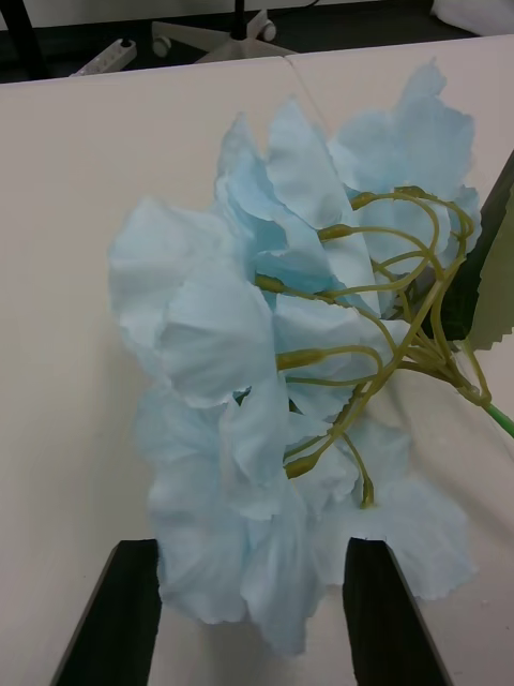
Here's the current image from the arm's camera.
**Question:** What distance is the spot at (162,460) from the camera at?
**Answer:** It's about 10.5 cm away.

**Question:** Which is further off, the spot at (353,295) or the pale petals near (225,341)?
**Answer:** I think the spot at (353,295).

**Question:** Estimate the distance from the camera to the spot at (220,359).
**Answer:** 7.9 cm.

**Question:** What's the depth to the spot at (76,180)?
**Answer:** Approximately 20.7 cm.

**Question:** Could you estimate how far the spot at (499,404) is from the camera?
**Answer:** 17.1 cm or so.

**Question:** Is the spot at (207,343) located more distant from the camera compared to the spot at (456,19)?
**Answer:** No

